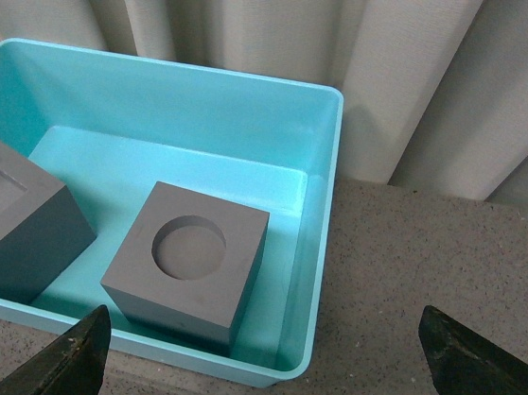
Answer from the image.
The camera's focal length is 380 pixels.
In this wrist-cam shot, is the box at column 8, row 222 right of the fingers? No
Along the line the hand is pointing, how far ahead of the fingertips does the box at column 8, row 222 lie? 6.2 in from the fingertips.
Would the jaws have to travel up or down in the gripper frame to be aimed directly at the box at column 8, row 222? Move the gripper down.
